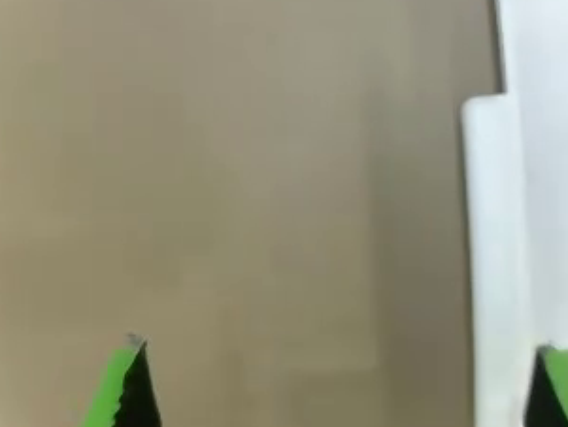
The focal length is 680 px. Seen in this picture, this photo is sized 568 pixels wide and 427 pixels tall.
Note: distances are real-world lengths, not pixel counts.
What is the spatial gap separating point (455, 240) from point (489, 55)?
70 mm

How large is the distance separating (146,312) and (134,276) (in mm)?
15

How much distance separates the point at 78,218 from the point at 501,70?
0.175 m

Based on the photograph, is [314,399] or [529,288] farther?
[314,399]

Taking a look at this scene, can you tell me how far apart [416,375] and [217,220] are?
98mm

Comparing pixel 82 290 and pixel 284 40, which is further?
pixel 82 290

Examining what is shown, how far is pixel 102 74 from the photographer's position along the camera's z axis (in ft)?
0.850

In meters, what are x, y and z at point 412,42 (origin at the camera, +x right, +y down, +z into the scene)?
(0.047, -0.063, 0.242)

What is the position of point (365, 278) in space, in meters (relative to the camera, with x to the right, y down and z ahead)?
(0.031, 0.025, 0.257)

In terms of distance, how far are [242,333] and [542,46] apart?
0.158 metres

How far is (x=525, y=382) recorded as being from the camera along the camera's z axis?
234 mm

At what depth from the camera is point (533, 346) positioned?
24.6 centimetres

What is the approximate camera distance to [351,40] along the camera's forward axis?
24.5 cm

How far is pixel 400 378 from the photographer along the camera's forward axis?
261 millimetres

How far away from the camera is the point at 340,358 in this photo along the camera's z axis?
0.862 feet

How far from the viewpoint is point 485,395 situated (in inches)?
9.15

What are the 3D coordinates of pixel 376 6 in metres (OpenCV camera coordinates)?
(0.034, -0.076, 0.242)

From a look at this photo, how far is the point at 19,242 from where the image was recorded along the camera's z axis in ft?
0.897

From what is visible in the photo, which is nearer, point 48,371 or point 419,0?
point 419,0

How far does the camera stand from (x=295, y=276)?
10.25 inches

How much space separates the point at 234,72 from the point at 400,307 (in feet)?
0.358
